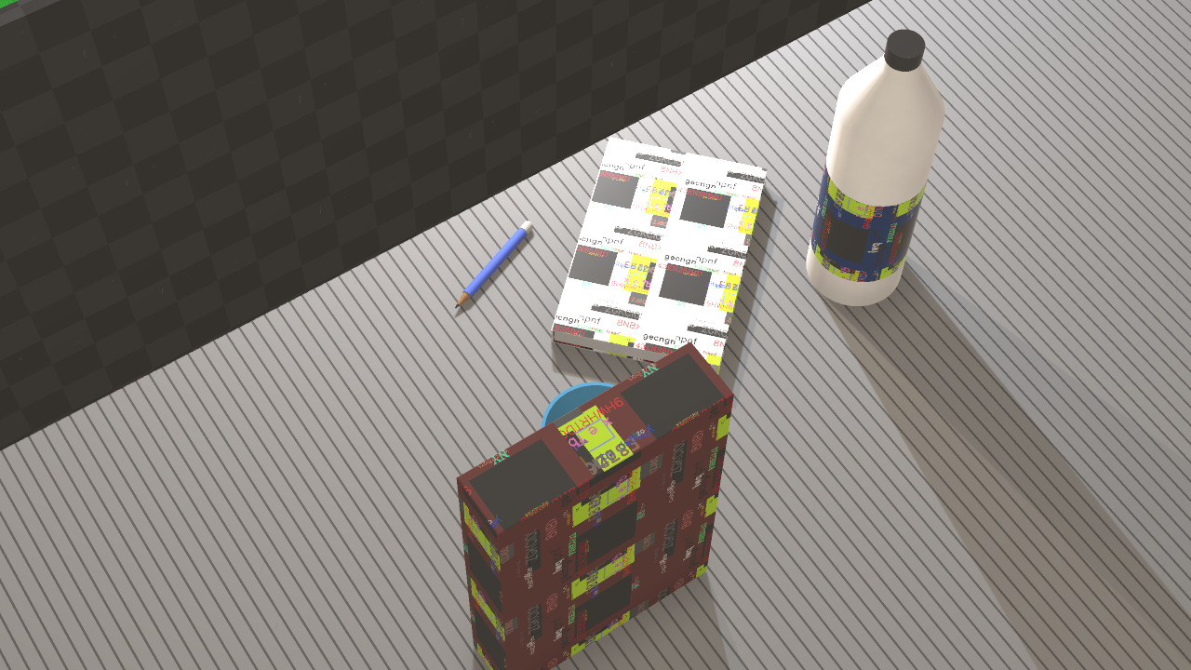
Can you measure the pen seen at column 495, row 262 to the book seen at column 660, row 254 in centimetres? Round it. 15
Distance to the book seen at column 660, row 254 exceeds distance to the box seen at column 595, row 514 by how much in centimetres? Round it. 38
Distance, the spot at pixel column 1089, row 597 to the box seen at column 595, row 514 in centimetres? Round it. 48
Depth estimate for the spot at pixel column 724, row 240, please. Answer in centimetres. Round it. 172
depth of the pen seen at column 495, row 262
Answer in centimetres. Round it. 172
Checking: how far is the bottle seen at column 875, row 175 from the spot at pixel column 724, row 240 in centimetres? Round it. 21
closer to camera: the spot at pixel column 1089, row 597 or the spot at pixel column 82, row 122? spot at pixel column 1089, row 597
